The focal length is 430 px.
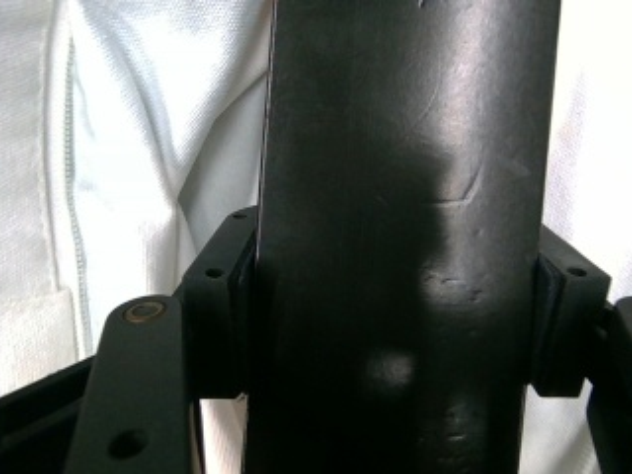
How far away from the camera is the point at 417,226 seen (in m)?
0.079

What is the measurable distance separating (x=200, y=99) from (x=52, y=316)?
0.076 meters

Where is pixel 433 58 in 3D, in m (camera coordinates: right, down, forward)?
(0.022, -0.033, 0.078)

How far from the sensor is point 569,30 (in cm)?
11.0

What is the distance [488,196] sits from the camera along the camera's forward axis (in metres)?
0.078

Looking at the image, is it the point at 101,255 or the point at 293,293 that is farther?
the point at 101,255

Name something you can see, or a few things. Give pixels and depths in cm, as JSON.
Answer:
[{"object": "black rectangular box", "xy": [405, 198], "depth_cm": 7.9}]

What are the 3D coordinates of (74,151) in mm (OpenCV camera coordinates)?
(-71, -25, 131)

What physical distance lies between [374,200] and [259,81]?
0.101 meters

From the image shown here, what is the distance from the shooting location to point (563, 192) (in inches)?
4.50

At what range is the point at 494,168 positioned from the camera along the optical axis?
7.7 centimetres

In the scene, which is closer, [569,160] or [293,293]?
[293,293]

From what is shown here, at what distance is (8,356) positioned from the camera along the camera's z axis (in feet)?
0.386

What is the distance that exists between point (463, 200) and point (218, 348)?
52mm

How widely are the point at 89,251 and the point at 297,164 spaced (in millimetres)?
84

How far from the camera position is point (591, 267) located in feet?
0.244

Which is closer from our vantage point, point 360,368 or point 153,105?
point 360,368

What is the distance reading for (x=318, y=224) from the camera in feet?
0.265
